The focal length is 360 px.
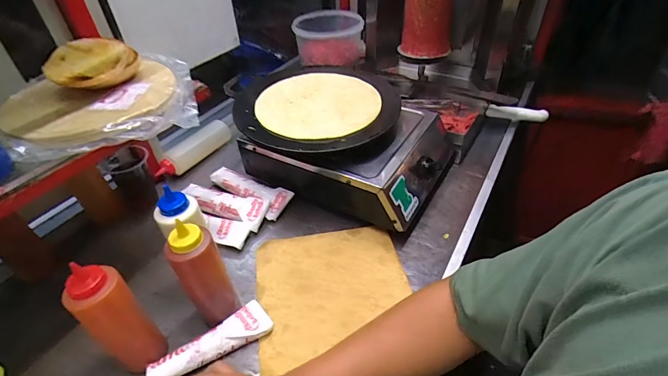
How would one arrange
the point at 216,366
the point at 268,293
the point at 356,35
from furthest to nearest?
the point at 356,35 > the point at 268,293 > the point at 216,366

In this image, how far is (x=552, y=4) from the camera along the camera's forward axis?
1153 mm

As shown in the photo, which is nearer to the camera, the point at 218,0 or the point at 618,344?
the point at 618,344

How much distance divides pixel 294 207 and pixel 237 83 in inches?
12.25

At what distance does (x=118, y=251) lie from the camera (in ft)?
2.302

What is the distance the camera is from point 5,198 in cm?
38.3

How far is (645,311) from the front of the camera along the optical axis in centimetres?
20.8

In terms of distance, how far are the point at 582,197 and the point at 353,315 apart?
1070mm

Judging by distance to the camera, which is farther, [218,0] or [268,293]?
[218,0]

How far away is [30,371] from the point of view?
1.729 feet

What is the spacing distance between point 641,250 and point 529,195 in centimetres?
111.6

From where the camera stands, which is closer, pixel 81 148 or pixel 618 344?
pixel 618 344

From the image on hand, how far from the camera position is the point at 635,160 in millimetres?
1095

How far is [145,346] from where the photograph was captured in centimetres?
50.1

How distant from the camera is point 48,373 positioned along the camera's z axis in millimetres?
520

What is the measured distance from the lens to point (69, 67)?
47.8 cm

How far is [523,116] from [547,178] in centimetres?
37.5

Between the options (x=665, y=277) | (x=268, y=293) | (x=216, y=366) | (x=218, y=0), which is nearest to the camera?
(x=665, y=277)

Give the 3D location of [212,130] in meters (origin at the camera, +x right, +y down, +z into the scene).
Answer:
(-0.312, -0.147, 0.929)

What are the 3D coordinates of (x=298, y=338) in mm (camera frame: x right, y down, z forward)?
(-53, 224, 542)

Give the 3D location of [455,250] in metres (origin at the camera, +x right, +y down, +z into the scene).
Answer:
(0.215, 0.110, 0.644)

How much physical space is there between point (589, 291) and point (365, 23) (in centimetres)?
99.5

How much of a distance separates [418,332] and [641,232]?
0.864 feet
